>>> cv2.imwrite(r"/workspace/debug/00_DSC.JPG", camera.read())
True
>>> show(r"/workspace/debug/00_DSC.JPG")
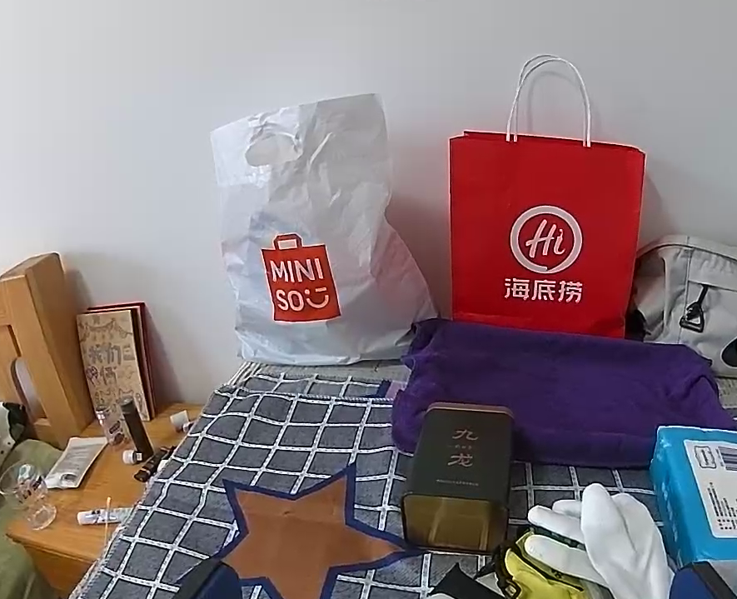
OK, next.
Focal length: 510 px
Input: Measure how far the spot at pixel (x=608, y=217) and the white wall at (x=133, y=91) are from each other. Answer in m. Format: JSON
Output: {"value_m": 0.733}
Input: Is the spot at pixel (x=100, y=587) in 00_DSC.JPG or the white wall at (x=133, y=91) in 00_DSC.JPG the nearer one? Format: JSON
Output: {"value": "spot at pixel (x=100, y=587) in 00_DSC.JPG"}
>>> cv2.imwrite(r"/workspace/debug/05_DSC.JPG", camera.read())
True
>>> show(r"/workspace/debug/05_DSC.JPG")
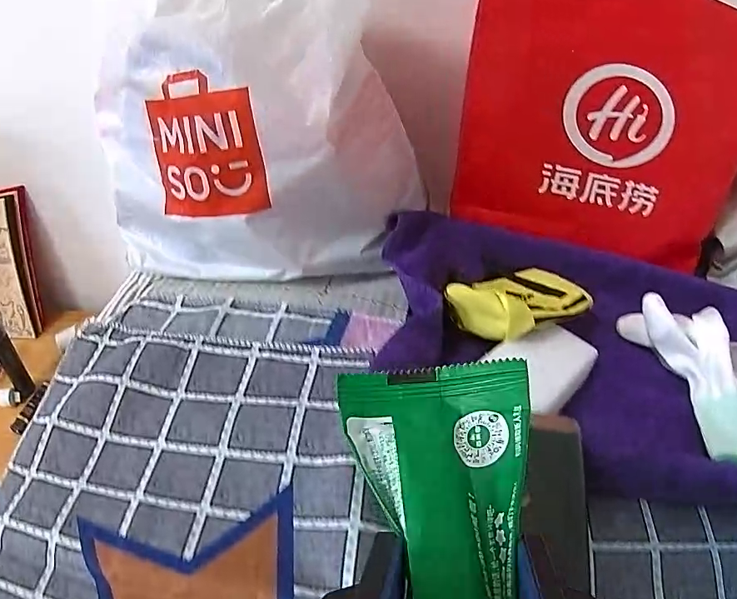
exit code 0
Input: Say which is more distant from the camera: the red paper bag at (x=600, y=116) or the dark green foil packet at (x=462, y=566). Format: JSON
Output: {"value": "red paper bag"}
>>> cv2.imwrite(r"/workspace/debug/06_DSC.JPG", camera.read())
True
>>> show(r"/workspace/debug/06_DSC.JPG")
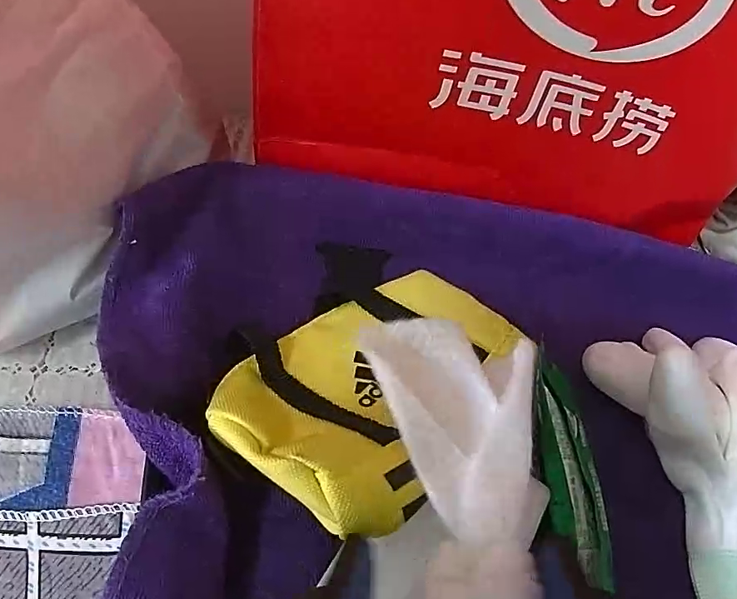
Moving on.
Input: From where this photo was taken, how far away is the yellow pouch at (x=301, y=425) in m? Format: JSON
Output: {"value_m": 0.134}
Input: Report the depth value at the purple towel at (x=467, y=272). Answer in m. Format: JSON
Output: {"value_m": 0.218}
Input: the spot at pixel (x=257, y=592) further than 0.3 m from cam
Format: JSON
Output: {"value": false}
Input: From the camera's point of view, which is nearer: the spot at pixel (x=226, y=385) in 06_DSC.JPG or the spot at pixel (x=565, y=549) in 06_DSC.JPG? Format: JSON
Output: {"value": "spot at pixel (x=565, y=549) in 06_DSC.JPG"}
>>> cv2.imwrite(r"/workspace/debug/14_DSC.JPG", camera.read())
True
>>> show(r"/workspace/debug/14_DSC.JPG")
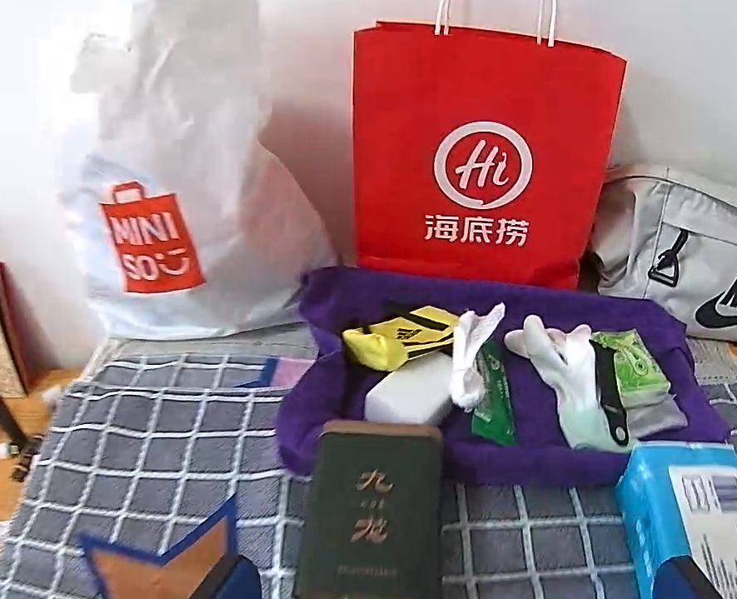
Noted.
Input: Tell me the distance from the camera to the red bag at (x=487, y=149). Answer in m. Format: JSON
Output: {"value_m": 0.422}
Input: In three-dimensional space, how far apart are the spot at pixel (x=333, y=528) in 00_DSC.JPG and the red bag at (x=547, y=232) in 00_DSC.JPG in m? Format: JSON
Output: {"value_m": 0.402}
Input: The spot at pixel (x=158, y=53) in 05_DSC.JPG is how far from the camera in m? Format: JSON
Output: {"value_m": 0.272}
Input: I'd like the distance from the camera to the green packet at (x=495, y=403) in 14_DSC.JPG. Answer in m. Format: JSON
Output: {"value_m": 0.374}
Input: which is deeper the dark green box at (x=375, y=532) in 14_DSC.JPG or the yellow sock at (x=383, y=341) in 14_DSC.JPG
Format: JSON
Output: {"value": "yellow sock"}
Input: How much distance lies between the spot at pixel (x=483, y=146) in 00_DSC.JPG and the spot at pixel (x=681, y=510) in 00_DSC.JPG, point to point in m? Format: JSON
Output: {"value_m": 0.427}
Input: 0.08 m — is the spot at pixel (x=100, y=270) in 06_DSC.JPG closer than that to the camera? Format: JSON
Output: {"value": false}
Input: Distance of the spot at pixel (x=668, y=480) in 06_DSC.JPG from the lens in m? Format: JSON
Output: {"value_m": 0.178}
